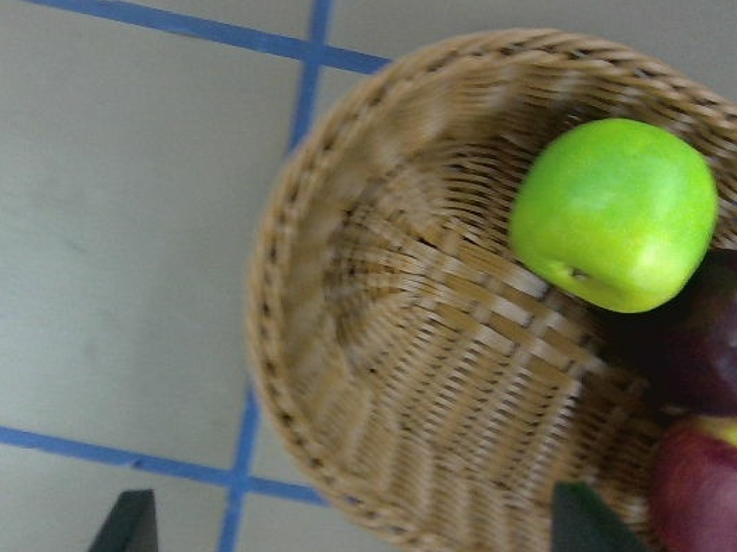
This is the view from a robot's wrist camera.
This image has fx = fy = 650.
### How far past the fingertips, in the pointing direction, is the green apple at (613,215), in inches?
4.8 in.

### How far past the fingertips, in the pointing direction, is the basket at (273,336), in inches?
4.7 in.

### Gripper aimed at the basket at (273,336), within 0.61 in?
No.

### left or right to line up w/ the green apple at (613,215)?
Right.

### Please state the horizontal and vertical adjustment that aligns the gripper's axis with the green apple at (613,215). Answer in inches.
Right by 4.7 in / up by 2.6 in.

